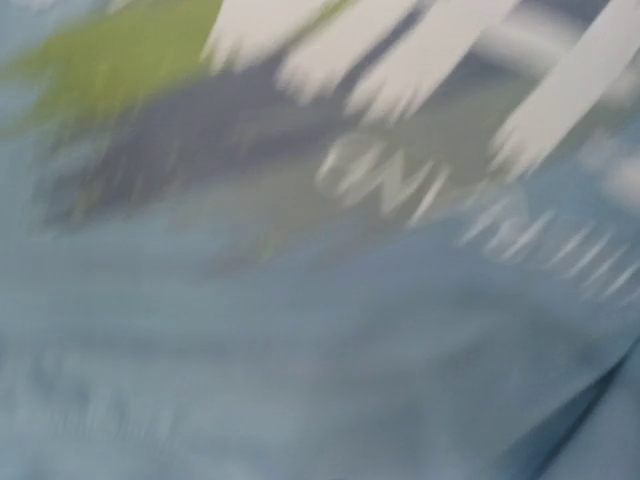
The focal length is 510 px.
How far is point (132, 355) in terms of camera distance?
0.515 feet

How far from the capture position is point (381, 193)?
0.157m

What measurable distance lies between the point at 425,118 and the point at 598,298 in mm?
79

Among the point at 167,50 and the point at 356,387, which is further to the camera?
the point at 167,50

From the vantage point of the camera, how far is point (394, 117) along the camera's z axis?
0.160m

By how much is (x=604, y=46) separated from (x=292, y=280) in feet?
0.442

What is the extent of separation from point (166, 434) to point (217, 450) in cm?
1.7

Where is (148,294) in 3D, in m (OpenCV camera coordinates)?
(-0.054, 0.017, 0.159)

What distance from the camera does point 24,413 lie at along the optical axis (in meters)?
0.158

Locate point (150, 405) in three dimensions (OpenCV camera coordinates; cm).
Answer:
(-5.3, 5.3, 15.4)

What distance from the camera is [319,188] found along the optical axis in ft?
0.521

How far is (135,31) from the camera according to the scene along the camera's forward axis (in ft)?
0.569

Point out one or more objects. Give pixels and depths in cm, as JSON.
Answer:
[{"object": "clothing", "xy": [300, 350], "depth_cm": 15.3}]

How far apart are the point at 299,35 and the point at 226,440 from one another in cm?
13.5

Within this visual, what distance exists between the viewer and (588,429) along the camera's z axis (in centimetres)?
14.1

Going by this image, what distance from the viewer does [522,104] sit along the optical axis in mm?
157
